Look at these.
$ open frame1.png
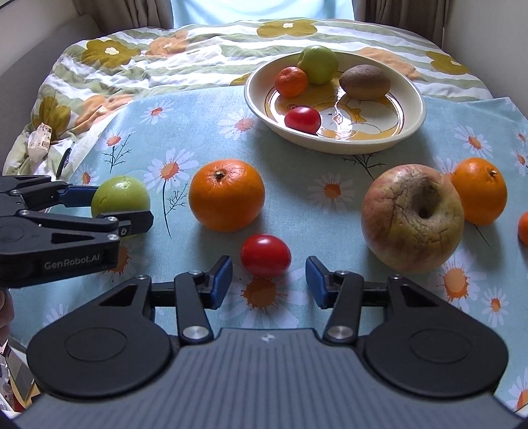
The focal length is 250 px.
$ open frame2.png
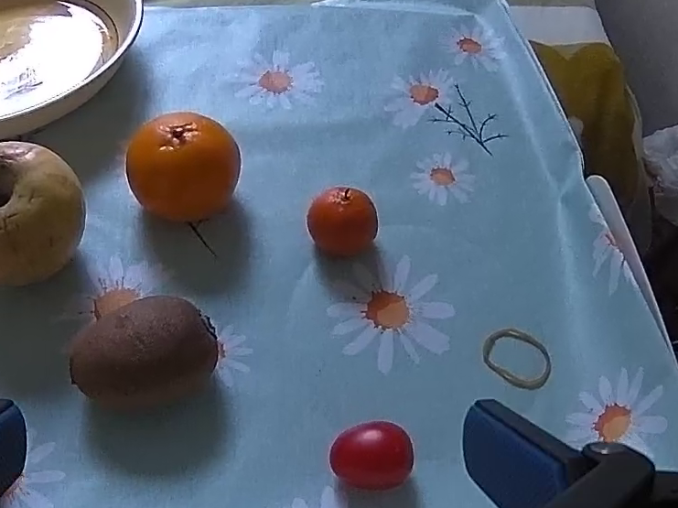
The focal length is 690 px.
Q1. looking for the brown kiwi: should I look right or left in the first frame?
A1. right

